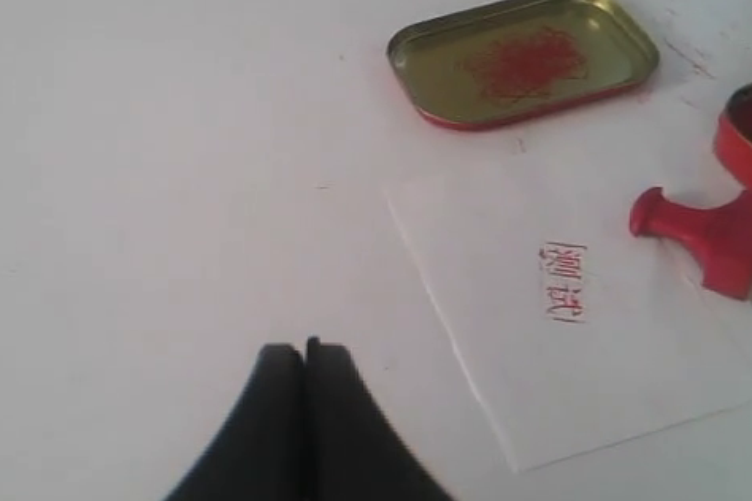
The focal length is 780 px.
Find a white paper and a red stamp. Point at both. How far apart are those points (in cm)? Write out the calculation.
White paper: pixel (589, 343), depth ≈ 30.5 cm
Red stamp: pixel (560, 259), depth ≈ 33.3 cm
Offset across the image ≈ 3.0 cm
Depth offset = 33.3 - 30.5 = 2.8 cm
Straight-line distance = √(offset across the image² + depth offset²) = √(3.0² + 2.8²) = 4.1 cm
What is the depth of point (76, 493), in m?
0.275
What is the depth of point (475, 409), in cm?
28.9
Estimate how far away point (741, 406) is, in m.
0.284
